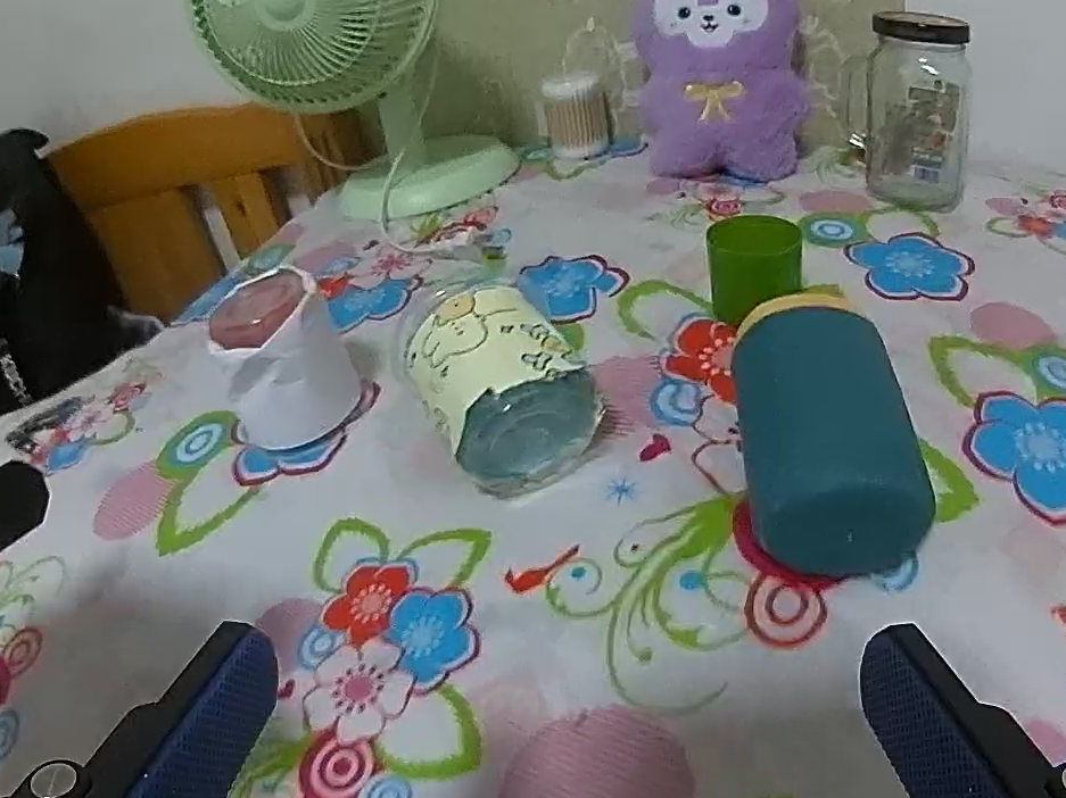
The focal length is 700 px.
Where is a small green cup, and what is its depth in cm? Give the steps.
Position in the image: (753, 266)
Edge pixels: (709, 272), (802, 270)
Size in pixels = sqrt((802 - 709)^2 + (272 - 270)^2) = 93 px
True size ≈ 4.8 cm
Distance from the camera = focal length * true size / size in pixels = 700 * 4.8 / 93 = 36.1 cm
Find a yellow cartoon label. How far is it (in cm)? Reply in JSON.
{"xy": [476, 348], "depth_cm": 26.6}
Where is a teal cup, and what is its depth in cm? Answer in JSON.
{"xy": [827, 442], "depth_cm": 21.6}
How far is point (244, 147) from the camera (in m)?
0.721
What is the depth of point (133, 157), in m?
0.774
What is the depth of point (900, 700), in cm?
9.4
